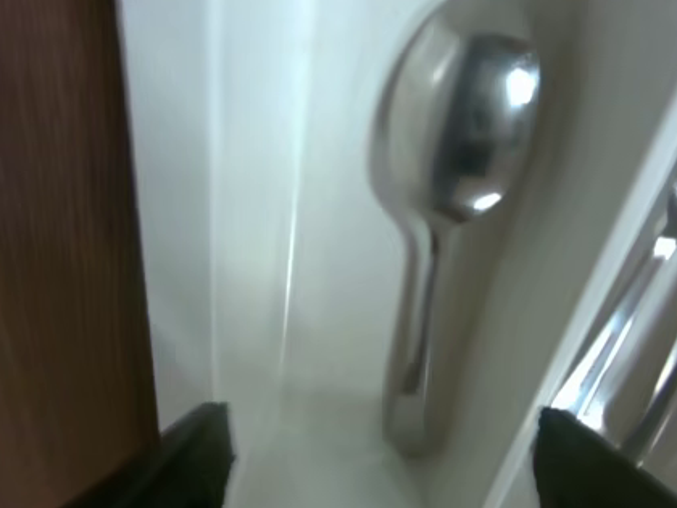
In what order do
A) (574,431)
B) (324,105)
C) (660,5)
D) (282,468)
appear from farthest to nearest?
(282,468), (324,105), (660,5), (574,431)

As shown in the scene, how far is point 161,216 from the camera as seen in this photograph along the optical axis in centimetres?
14.1

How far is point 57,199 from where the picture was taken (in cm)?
20.5

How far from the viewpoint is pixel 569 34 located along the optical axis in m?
0.136

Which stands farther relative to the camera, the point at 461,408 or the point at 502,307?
the point at 461,408

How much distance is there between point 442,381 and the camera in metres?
0.215

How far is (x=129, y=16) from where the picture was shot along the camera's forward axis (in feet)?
0.373

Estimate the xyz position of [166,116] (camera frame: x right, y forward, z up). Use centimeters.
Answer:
(-4.0, 12.5, 3.2)

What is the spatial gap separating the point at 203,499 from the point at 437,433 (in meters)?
0.158

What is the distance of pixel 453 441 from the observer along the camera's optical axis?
0.712 ft

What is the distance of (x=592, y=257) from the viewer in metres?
0.127

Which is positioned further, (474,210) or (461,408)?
(461,408)

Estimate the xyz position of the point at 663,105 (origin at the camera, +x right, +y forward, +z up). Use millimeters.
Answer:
(70, 106, 32)

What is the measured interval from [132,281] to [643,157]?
19.2 centimetres

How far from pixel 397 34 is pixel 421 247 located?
7.2cm

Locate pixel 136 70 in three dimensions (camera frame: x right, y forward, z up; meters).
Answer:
(-0.045, 0.120, 0.042)

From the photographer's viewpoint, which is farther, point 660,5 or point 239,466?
point 239,466

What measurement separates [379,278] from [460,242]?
3.4cm

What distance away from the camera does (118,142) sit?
0.188 meters

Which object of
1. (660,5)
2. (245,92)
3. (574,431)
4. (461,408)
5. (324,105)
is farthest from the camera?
(461,408)

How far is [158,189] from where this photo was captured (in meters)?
0.136

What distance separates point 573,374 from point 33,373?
0.249 meters

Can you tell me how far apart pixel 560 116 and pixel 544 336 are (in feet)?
0.208
